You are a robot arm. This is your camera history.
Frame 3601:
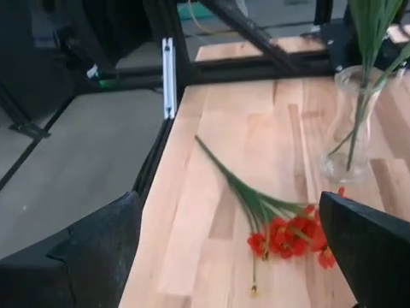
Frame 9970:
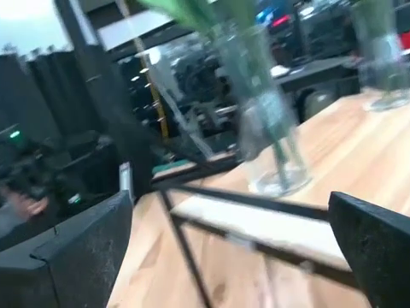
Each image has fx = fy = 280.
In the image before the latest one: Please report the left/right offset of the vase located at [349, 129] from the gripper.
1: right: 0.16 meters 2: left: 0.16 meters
1
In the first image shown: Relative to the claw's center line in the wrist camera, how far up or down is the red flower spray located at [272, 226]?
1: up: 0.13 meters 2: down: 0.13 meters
2
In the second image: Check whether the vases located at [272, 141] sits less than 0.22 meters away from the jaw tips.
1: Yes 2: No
1
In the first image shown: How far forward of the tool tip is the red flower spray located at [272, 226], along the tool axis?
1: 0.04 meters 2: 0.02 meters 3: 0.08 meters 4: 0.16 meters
4
